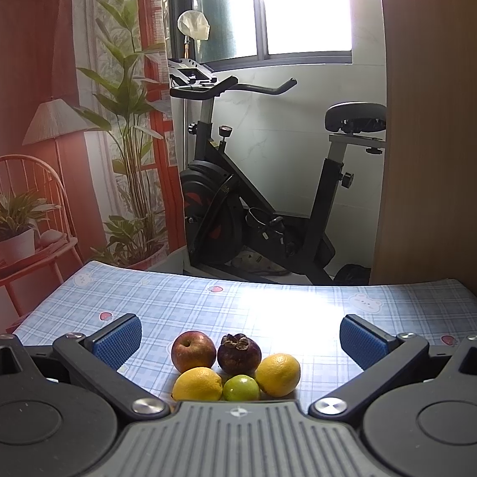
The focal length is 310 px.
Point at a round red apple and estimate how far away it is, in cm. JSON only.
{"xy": [193, 351], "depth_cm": 39.2}
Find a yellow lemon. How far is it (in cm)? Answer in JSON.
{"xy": [197, 384], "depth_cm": 34.5}
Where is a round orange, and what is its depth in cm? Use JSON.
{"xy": [277, 374], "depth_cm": 35.4}
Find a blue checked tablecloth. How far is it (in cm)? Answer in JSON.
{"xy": [283, 303], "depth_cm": 55.8}
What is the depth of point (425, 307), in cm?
49.6
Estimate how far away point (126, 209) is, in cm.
111.6
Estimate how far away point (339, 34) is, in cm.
112.1
